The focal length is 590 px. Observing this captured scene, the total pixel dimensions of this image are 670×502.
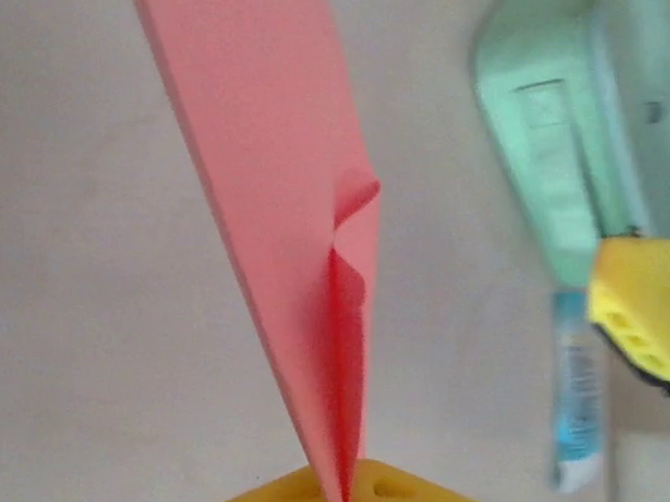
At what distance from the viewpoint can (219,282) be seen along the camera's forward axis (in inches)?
9.82

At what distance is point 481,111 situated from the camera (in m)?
0.43

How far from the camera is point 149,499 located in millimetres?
220

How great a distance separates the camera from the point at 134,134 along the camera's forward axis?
22.3 cm

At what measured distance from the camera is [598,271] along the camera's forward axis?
204 mm

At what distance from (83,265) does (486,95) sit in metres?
0.32

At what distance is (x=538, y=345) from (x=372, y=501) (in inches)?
18.03

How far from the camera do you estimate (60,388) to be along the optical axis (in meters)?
0.20

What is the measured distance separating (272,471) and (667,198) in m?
0.41

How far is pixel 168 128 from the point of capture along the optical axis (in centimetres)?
23.4

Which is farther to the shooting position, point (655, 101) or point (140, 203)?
point (655, 101)

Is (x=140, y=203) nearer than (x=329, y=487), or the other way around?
(x=329, y=487)

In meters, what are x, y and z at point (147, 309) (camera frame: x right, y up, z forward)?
(-0.071, -0.022, 0.224)

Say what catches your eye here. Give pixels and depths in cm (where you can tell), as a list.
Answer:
- blue-and-white tube (580, 390): 53.2 cm
- paper (258, 137)

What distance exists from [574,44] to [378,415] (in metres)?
0.26

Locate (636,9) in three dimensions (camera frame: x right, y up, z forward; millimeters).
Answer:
(221, 177, 434)

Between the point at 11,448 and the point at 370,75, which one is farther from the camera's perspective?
the point at 370,75

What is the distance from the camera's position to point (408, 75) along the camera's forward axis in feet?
1.19
